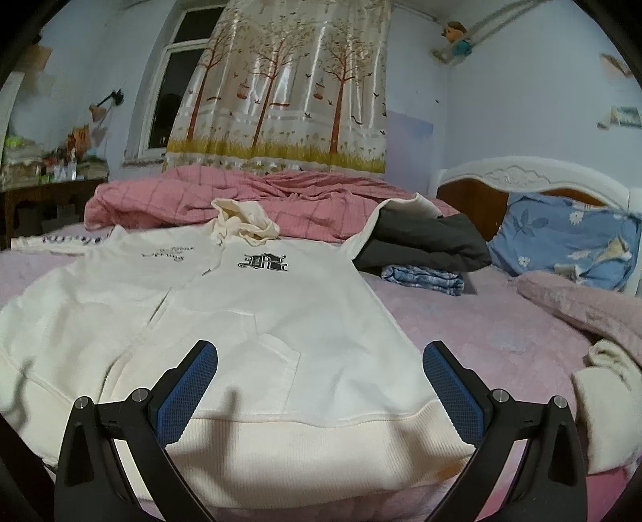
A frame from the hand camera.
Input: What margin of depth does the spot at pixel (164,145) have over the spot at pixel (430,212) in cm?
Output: 83.5
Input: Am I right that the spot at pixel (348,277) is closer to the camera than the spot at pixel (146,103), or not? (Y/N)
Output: Y
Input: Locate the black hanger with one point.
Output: No black hanger visible
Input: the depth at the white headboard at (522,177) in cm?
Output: 79.7
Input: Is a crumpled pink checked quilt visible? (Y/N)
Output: Y
